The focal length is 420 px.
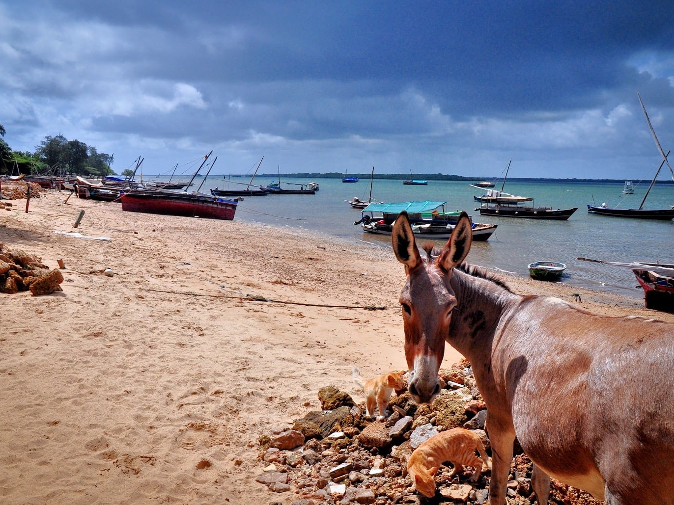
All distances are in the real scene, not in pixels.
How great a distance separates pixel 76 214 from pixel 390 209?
873 inches

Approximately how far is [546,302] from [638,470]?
1.15 metres

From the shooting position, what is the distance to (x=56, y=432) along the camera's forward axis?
4.71 metres

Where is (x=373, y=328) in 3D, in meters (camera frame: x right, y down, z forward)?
(0.86, 1.78, 9.84)

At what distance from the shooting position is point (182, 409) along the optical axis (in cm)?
554

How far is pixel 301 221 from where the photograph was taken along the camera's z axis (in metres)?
42.8

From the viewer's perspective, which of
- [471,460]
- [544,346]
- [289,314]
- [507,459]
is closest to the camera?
[544,346]

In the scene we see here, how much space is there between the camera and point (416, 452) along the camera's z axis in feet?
12.7

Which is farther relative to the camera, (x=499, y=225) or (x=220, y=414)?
(x=499, y=225)

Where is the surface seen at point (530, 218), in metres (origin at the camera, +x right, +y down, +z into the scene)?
(21.76, -3.79, 47.05)

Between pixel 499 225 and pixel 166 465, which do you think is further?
pixel 499 225

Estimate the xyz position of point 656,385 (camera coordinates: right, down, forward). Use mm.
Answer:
(1362, 568, 1788)

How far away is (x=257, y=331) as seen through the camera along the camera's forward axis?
8.56 m

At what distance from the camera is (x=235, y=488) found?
421 centimetres

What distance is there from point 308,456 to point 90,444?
7.95 feet

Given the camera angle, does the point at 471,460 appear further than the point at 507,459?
Yes

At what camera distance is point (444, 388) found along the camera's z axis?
5321mm

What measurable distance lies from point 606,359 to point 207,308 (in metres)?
8.64

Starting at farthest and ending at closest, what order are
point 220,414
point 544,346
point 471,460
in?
point 220,414
point 471,460
point 544,346

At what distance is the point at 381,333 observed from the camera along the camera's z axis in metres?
9.46

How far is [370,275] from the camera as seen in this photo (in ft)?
57.2

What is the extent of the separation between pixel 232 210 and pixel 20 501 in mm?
34046

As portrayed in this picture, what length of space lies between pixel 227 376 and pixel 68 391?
211cm
